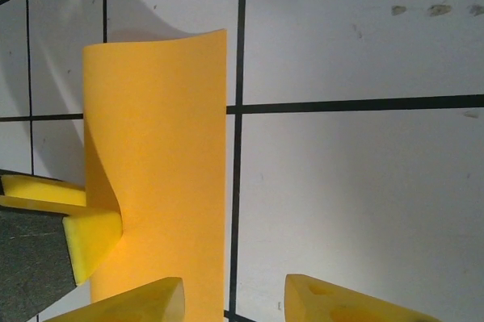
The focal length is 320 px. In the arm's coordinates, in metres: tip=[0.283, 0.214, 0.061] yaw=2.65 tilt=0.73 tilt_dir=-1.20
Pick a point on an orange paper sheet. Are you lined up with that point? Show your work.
Orange paper sheet: at (155, 94)
Going straight down, the gripper lands at: (299, 254)
Gap right in the picture ≈ -0.078 m
Gap up in the picture ≈ 0.078 m
Picture right, in the arm's axes = (cos(yaw), sin(yaw)) = (cos(2.65), sin(2.65)) = (-0.882, 0.472)
Picture up, in the arm's axes = (-sin(yaw), cos(yaw)) = (-0.472, -0.882)
Move = gap right × picture right + gap up × picture up = -0.078 × (-0.882, 0.472) + 0.078 × (-0.472, -0.882) = (0.032, -0.106) m
Target = tip + move = (0.283, 0.214) + (0.032, -0.106) = (0.315, 0.108) m
Distance to move = √(0.032² + (-0.106)²) = 0.111 m
Lined up (within 0.02 m)? 0.111 ≥ 0.02, so no
